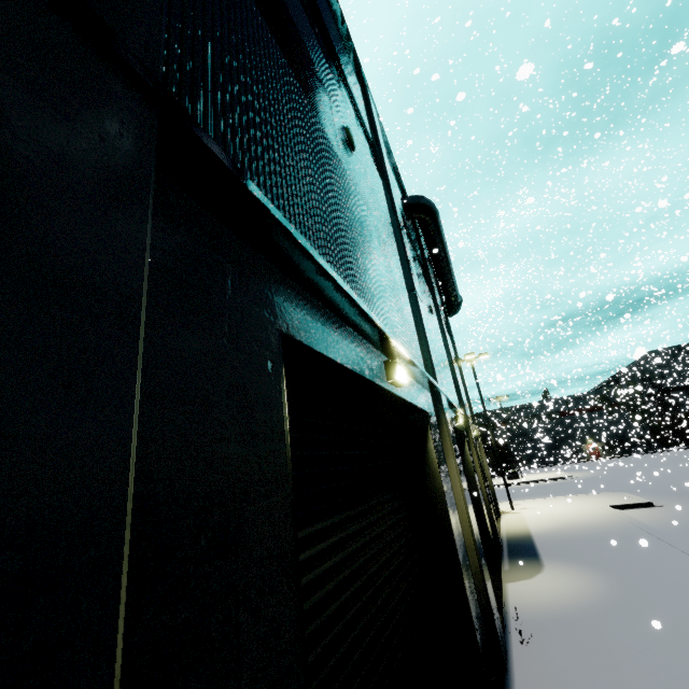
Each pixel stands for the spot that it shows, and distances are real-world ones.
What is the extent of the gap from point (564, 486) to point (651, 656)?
30037 millimetres

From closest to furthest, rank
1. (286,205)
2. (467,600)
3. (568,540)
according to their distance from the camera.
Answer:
1. (286,205)
2. (467,600)
3. (568,540)

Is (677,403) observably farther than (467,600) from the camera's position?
Yes

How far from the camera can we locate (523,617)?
7609 millimetres

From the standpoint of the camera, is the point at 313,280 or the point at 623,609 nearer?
the point at 313,280

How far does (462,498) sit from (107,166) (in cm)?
740

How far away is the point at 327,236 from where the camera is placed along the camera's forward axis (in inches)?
141

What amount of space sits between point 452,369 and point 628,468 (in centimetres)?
3599

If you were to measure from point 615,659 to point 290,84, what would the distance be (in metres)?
9.75

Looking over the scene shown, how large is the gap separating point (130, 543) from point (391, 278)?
6224mm

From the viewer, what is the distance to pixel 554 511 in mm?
18625

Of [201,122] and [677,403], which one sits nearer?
[201,122]

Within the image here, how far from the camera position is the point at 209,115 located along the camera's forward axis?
203 centimetres

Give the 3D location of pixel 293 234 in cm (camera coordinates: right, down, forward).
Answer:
(-30, -66, 205)

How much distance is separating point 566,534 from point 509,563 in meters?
4.30

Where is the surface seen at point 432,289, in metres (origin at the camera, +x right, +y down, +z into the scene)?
(4.26, -2.69, 16.73)

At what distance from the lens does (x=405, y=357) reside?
4.73m

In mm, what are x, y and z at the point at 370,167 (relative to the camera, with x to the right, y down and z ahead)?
(633, -4253, 8273)

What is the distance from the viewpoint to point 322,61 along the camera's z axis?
595 centimetres

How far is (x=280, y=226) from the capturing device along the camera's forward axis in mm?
1961

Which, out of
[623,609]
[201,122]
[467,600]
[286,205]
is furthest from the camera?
[623,609]

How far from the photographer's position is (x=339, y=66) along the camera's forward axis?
26.5 ft

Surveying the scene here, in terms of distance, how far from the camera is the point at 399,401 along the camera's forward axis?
503 cm
